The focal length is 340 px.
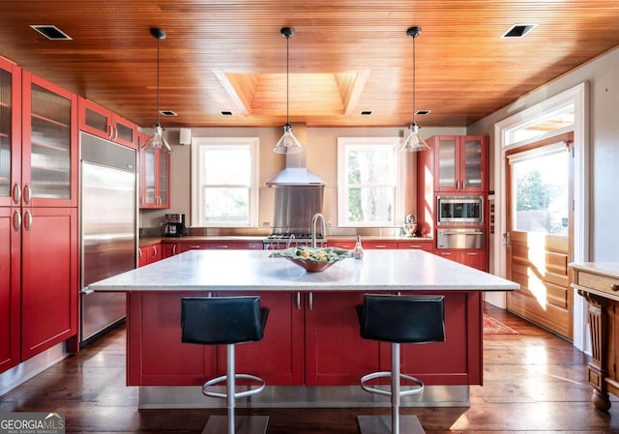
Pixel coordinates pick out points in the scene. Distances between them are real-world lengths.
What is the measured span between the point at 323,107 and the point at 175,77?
1901 millimetres

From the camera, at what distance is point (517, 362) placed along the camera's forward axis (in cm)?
287

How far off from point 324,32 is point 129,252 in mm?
3058

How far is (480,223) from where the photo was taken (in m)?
4.74

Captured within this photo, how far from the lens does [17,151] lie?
7.97 feet

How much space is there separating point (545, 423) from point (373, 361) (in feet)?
3.51

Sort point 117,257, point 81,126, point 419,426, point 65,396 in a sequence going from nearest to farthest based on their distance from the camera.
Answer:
point 419,426 < point 65,396 < point 81,126 < point 117,257

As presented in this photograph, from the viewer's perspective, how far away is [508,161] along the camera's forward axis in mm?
4336

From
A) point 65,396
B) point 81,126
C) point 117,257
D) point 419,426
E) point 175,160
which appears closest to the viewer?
point 419,426

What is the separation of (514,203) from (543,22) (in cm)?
238

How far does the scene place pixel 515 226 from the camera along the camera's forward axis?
13.9ft

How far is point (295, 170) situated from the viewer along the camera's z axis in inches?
194

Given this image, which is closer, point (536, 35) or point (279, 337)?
point (279, 337)

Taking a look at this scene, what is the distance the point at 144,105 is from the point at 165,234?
192cm

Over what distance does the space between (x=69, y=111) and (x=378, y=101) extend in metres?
3.17

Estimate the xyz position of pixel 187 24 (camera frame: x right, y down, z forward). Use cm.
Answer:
(-88, -138, 243)

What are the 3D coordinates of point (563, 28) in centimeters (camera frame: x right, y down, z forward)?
(186, -138, 249)

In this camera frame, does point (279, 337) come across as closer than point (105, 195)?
Yes

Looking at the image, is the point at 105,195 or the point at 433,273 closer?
the point at 433,273

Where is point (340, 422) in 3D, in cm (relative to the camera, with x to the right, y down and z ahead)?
(19, 126, 207)

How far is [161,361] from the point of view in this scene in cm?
215

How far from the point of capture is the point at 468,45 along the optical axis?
2.75 m

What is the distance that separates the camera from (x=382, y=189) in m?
5.38
